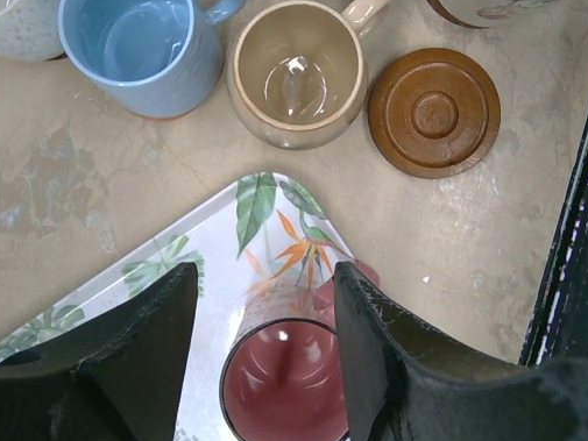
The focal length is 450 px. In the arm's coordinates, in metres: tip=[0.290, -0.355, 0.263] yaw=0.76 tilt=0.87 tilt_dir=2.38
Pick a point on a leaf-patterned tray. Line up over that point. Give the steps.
Leaf-patterned tray: pixel (262, 230)
Spot straight below the gripper: (289, 237)
Offset right in the image ≈ -0.023 m
Offset up in the image ≈ 0.006 m
Image right, in the arm's axes = (cos(yaw), sin(yaw)) = (cos(0.76), sin(0.76)) = (0.725, 0.689)
Image up, in the arm's axes = (-sin(yaw), cos(yaw)) = (-0.689, 0.725)
Move = offset right × image right + offset up × image up = -0.023 × (0.725, 0.689) + 0.006 × (-0.689, 0.725) = (-0.021, -0.011) m
Target = tip + move = (0.290, -0.355) + (-0.021, -0.011) = (0.269, -0.366) m
Length of the move = √((-0.021)² + (-0.011)²) = 0.024 m
Lined up already (within 0.02 m)? 0.024 ≥ 0.02, so no
